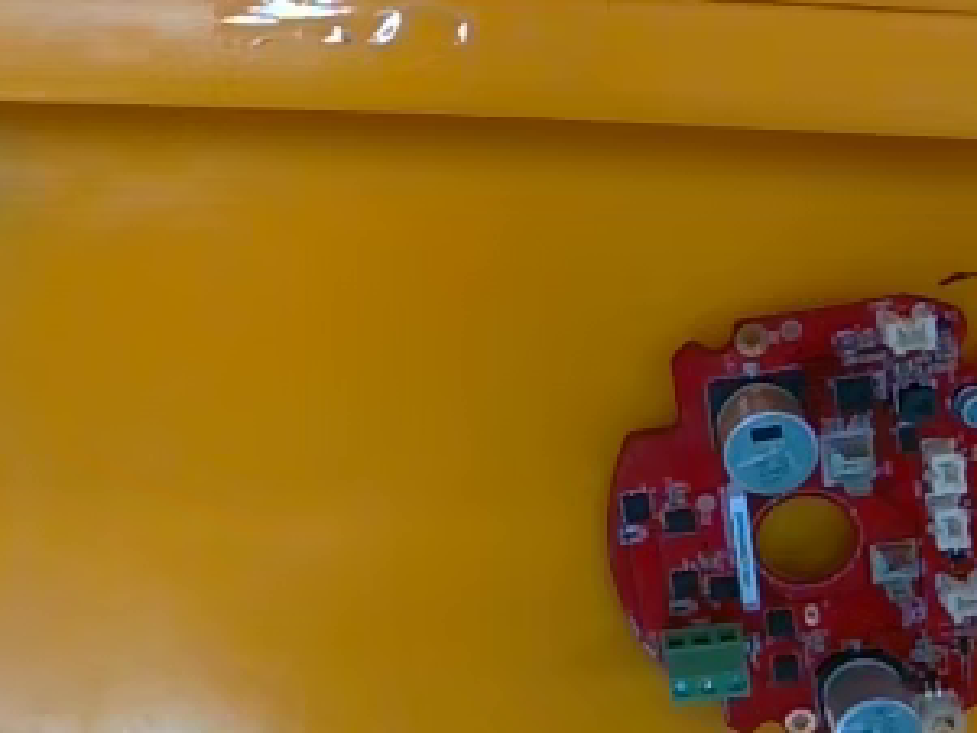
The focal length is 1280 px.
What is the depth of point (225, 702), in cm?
26.5
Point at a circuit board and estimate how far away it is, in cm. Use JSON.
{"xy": [962, 514], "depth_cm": 23.2}
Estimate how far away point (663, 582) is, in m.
0.251
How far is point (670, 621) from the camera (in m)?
0.254
